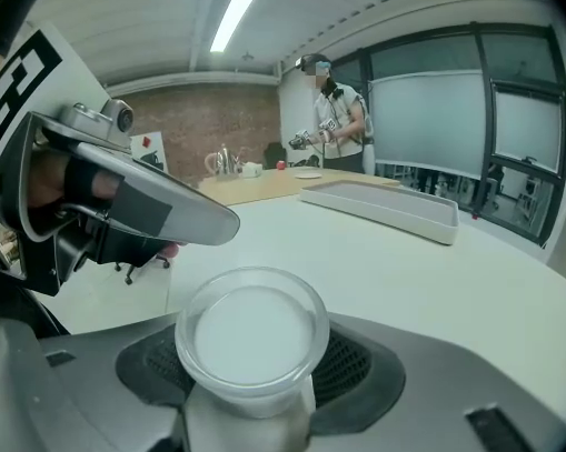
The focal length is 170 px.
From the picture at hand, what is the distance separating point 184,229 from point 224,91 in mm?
3952

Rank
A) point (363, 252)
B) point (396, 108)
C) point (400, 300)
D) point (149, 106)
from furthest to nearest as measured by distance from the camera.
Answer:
point (149, 106) → point (396, 108) → point (363, 252) → point (400, 300)

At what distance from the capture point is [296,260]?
0.229 m

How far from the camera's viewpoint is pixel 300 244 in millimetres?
266

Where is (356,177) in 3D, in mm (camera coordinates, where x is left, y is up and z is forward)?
(-429, 282, 938)

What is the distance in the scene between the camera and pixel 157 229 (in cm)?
8.1

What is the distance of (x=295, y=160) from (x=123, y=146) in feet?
12.344

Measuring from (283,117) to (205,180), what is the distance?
3169 mm

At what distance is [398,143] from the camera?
2.028 meters

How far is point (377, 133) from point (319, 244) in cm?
279.6

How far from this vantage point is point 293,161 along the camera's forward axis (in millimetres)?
3635

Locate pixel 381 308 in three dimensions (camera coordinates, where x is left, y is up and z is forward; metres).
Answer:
(-0.102, -0.081, 0.150)

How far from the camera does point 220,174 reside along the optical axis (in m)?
1.022

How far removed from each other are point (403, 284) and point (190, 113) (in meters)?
3.808

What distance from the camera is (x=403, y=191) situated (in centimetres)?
46.5

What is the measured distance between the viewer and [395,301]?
15.6 cm

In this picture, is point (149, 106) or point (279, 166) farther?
point (149, 106)

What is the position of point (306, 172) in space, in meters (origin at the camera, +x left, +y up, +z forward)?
(-0.166, 0.370, 1.150)

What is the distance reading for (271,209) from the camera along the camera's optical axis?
43.4cm

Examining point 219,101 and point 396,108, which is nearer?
point 396,108

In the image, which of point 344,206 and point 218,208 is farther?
point 344,206

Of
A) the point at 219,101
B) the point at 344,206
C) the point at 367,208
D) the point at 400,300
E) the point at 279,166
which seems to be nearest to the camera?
the point at 400,300

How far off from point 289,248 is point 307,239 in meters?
0.040
